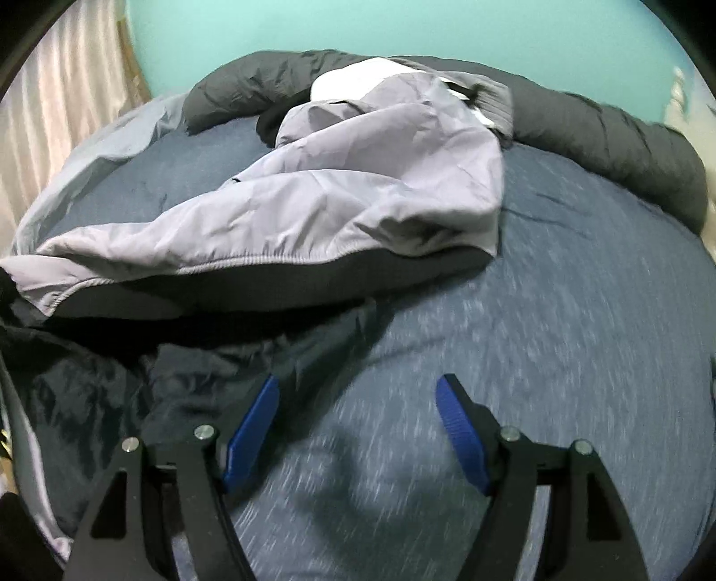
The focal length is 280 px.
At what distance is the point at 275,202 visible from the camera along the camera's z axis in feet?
0.681

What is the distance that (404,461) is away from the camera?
17.9 centimetres

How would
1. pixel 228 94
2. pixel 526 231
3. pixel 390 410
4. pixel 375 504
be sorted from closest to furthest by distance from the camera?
pixel 375 504, pixel 390 410, pixel 526 231, pixel 228 94

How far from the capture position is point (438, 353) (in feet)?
0.745

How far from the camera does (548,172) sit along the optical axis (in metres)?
0.426

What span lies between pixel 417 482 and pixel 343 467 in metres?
0.057

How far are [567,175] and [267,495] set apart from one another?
28.73 inches

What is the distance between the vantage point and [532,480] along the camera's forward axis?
0.163 ft

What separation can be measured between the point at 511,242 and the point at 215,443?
0.352 m

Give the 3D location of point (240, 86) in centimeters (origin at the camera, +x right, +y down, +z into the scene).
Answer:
(-36.2, -67.9, 58.6)

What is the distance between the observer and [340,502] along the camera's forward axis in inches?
6.45

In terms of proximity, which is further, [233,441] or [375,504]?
[375,504]

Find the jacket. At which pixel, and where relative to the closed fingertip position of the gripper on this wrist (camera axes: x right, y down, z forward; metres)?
(340, 196), offset (-0.016, -0.129, 0.091)

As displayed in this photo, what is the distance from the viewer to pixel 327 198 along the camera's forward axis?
0.713 feet

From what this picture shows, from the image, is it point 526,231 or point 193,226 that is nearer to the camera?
point 193,226

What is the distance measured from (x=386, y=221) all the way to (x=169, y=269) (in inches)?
7.24

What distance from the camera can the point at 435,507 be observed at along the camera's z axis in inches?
6.05

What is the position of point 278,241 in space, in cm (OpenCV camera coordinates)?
(-6.1, -5.0, 20.1)
